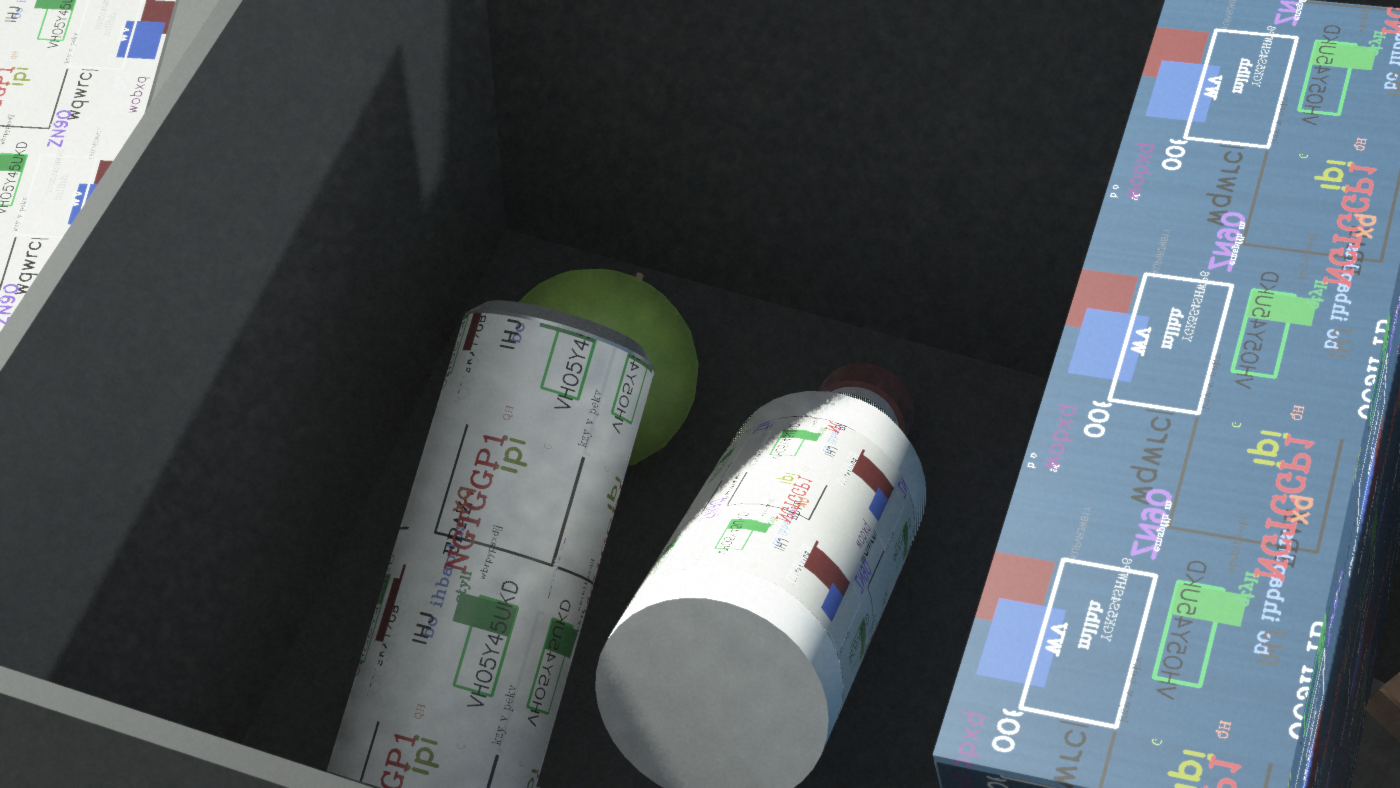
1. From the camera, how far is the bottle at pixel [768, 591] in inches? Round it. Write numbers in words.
Twenty-two inches.
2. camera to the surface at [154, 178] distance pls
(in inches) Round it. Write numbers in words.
Twenty inches.
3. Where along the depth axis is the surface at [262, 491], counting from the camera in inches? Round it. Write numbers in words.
Twenty-four inches.
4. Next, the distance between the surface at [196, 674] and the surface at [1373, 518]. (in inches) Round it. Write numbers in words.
Twelve inches.
